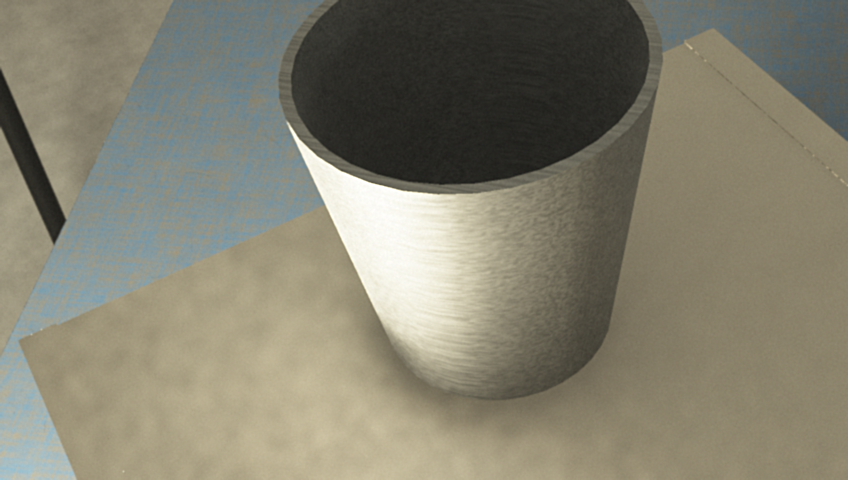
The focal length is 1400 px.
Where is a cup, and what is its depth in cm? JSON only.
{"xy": [475, 116], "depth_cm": 38.7}
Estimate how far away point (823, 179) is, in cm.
41.3
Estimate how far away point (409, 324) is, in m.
0.353
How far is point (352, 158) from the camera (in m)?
0.367
